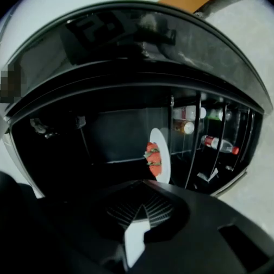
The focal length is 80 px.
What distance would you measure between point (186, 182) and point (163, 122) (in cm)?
27.5

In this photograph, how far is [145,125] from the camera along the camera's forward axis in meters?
0.39

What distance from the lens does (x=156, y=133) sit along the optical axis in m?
0.20

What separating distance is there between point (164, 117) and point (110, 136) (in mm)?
280

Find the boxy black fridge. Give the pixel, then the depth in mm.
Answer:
[105,140], 401 mm

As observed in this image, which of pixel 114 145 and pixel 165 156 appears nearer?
pixel 165 156

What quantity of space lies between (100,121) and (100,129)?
0.113 ft

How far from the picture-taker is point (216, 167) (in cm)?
26.6

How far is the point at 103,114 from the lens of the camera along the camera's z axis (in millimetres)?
364

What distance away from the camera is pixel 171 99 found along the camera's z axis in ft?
0.44

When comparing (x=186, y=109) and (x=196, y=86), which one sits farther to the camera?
(x=186, y=109)

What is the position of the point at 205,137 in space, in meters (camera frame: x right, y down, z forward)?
(0.405, 0.001, 0.394)

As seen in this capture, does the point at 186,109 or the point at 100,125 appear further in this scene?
the point at 100,125

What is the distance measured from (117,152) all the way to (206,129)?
55.1 centimetres

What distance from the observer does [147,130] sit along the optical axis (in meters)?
0.39

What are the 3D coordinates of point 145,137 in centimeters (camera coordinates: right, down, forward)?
(4.4, 0.1, 40.6)

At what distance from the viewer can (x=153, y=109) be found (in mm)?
363

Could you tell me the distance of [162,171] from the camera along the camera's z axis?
180 millimetres
